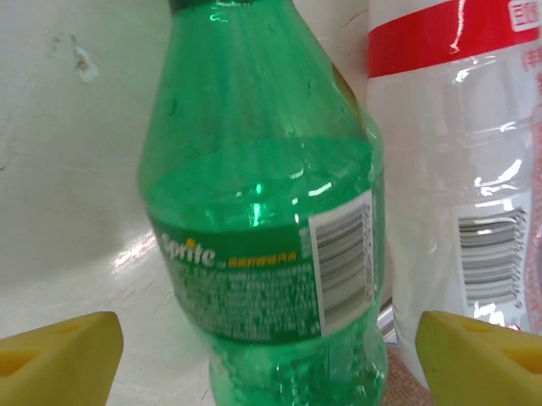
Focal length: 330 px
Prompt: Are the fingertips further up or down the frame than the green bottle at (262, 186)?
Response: down

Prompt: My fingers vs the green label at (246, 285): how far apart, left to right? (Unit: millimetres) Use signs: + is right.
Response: -5

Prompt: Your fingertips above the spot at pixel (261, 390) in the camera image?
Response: yes

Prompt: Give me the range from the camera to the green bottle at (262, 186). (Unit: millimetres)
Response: 62

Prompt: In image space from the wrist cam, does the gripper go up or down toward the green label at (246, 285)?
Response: up

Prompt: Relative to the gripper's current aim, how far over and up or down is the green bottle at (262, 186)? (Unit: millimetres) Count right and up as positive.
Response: (-1, +48)

